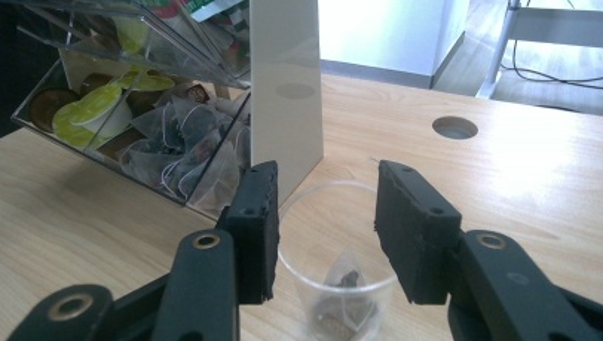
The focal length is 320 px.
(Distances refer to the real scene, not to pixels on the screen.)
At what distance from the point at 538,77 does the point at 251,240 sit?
2.232 m

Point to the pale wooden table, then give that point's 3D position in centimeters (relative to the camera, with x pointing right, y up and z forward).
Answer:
[505, 184], at (19.3, -1.3, 30.4)

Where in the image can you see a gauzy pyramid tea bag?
(343, 280)

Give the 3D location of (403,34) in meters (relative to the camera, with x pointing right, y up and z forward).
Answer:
(0.539, 0.721, 1.700)

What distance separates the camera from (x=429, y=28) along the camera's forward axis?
163.7cm

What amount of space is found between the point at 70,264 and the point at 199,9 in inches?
9.38

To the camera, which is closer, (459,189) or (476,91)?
(459,189)

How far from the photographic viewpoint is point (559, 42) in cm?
148.7

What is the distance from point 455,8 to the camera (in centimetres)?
179.2

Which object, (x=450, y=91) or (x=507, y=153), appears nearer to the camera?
(x=507, y=153)

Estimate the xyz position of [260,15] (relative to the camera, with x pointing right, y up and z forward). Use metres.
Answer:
(-0.026, 0.099, 0.205)

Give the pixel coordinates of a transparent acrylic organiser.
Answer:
(173, 103)

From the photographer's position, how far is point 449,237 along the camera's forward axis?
0.245ft

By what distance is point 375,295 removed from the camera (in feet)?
0.476

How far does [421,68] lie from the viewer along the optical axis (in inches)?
69.68

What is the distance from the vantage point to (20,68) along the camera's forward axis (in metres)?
0.961

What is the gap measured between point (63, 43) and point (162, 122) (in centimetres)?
14.5

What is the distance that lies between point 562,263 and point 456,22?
208.2 centimetres

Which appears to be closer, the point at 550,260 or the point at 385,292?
the point at 385,292

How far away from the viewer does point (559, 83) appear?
1.715 meters
